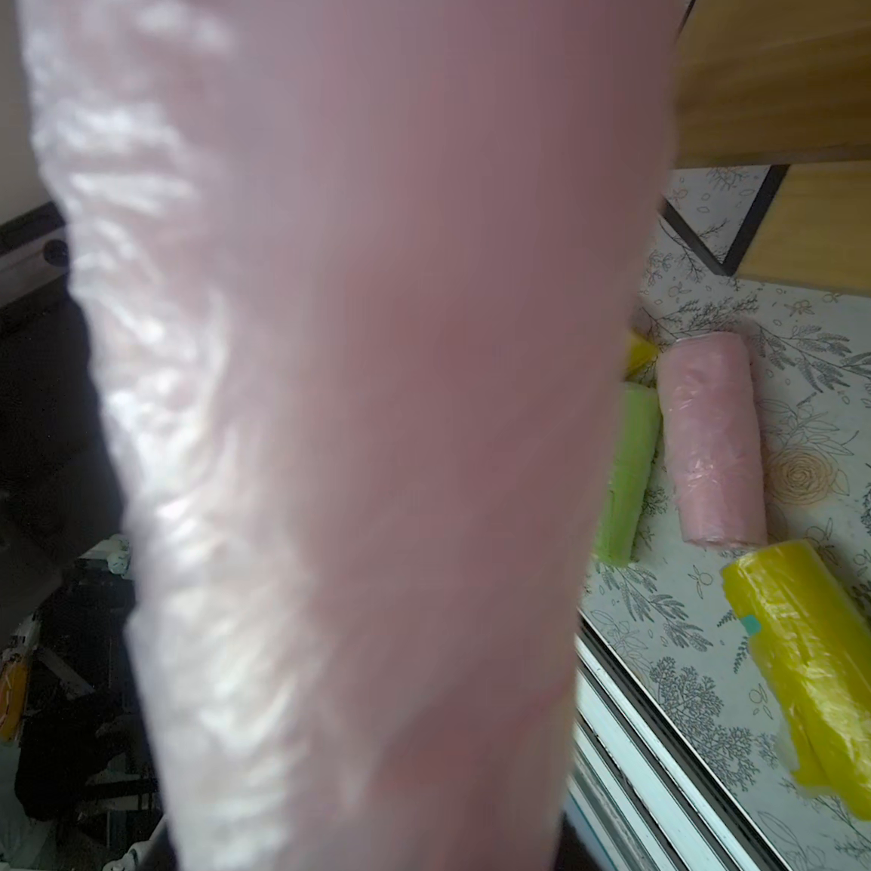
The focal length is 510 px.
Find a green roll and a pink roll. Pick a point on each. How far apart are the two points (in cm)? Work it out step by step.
Green roll: pixel (640, 399), depth ≈ 40.7 cm
Pink roll: pixel (706, 383), depth ≈ 36.7 cm
Difference across the image ≈ 2.7 cm
Depth difference = 40.7 − 36.7 = 4.0 cm
Distance = √(difference across the image² + depth difference²) = √(2.7² + 4.0²) = 4.8 cm
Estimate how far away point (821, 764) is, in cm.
28.1
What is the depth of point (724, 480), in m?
0.344
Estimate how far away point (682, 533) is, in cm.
36.2
